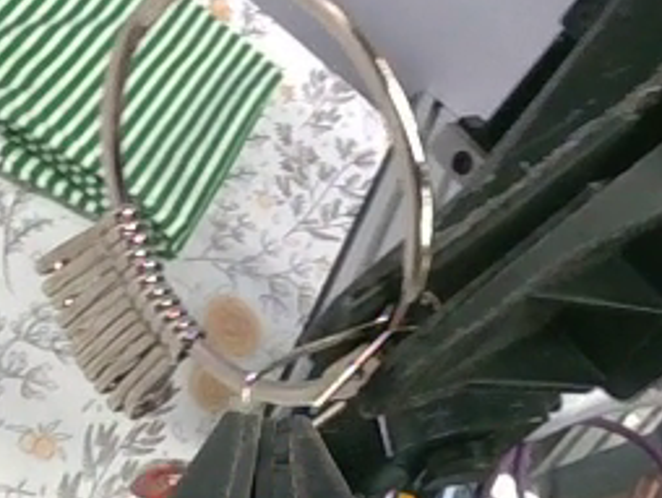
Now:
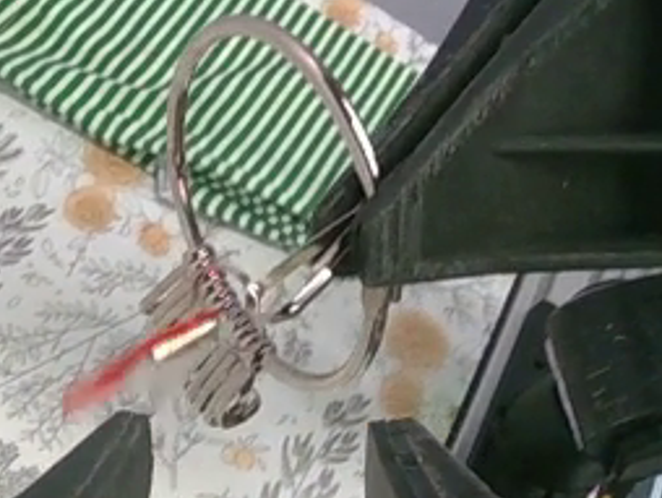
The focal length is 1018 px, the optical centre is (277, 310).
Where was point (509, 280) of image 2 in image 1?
[326, 270]
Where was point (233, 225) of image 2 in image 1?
[47, 192]
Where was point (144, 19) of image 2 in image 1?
out of view
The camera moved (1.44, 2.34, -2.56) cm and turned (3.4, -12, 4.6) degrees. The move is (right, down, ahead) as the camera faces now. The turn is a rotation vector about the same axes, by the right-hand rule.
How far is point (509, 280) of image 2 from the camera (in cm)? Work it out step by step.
Same point in image 1: (326, 270)
Lens distortion: small
With the camera's turn undone = (326, 270) rotated by (-3.4, 12, -4.6) degrees = (544, 318)
Parallax in y = 318 - 280 = 38 px
Pixels from centre = 318 - 310 = 8 px
Depth = (focal length · move down - pixels from centre · move ahead) / parallax = (1018 · 2.34 - 8 · (-2.56)) / 38 = (2382.12 - (-20.48)) / 38 = 2402.6 / 38 = 63.2 cm
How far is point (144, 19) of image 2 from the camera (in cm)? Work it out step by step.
Same point in image 1: out of view, so can't triangulate
Estimated depth ≈ 62.4 cm
